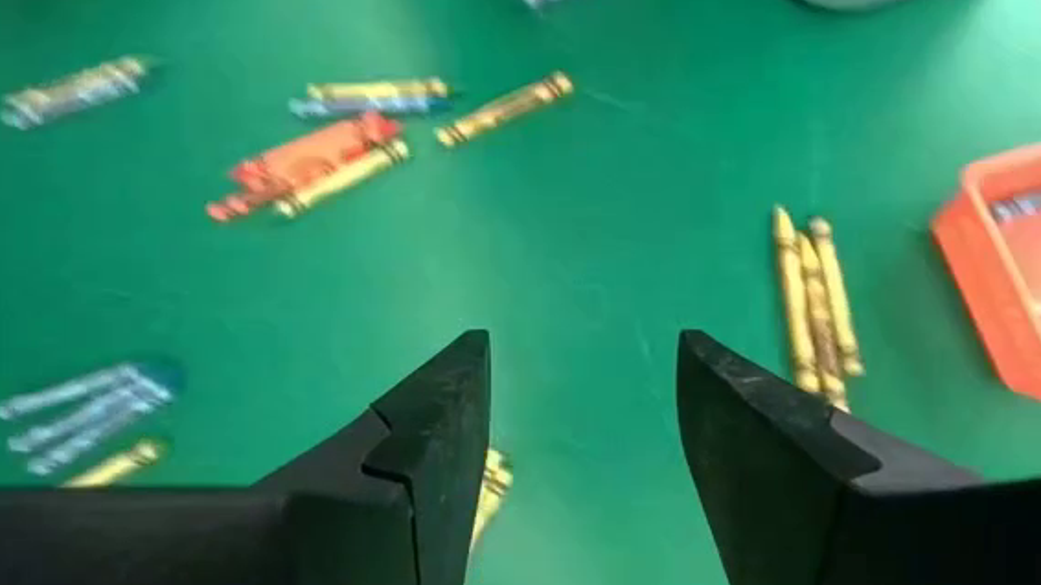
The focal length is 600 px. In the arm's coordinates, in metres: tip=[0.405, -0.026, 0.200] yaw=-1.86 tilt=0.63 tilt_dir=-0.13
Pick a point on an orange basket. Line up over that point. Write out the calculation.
Orange basket: at (1040, 265)
Where the gripper would land: (607, 402)
Offset right in the picture ≈ 0.217 m
Offset up in the picture ≈ 0.064 m
Picture right, in the arm's axes = (cos(yaw), sin(yaw)) = (cos(-1.86), sin(-1.86)) = (-0.285, -0.958)
Picture up, in the arm's axes = (-sin(yaw), cos(yaw)) = (0.958, -0.285)
Move = offset right × picture right + offset up × picture up = 0.217 × (-0.285, -0.958) + 0.064 × (0.958, -0.285) = (-0.001, -0.226) m
Target = tip + move = (0.405, -0.026) + (-0.001, -0.226) = (0.404, -0.252) m
Distance to move = √((-0.001)² + (-0.226)²) = 0.226 m
Lined up before moving (within 0.02 m)? 0.226 ≥ 0.02, so no
